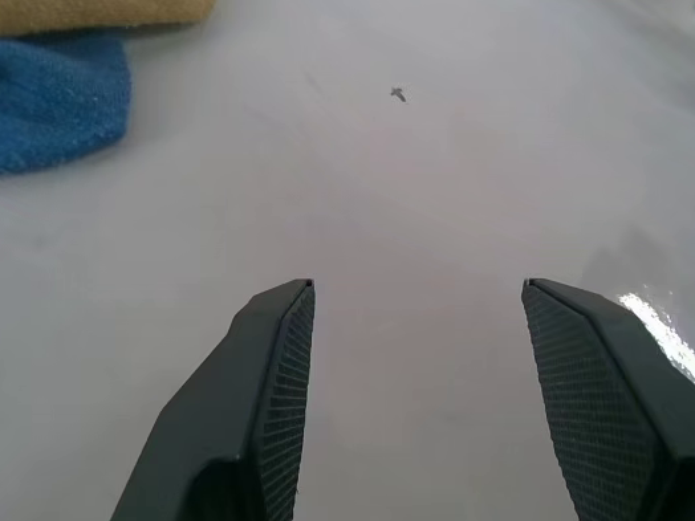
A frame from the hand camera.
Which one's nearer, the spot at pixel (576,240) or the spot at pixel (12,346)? The spot at pixel (12,346)
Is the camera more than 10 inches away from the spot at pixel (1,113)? No
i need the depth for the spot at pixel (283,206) 6.7 inches
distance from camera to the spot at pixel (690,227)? 9.0 inches
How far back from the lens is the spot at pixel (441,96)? 9.1 inches
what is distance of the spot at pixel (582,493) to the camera 2.9 inches
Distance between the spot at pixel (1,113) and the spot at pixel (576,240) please 7.8 inches
